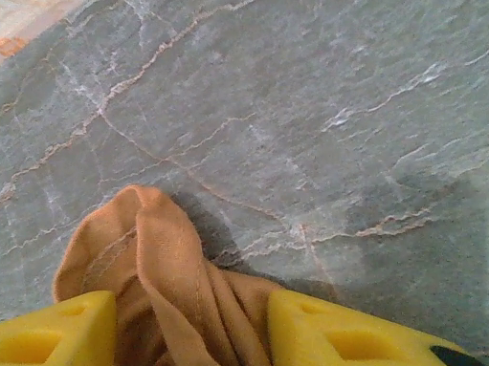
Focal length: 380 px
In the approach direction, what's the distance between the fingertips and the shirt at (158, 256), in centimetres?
1.0 cm
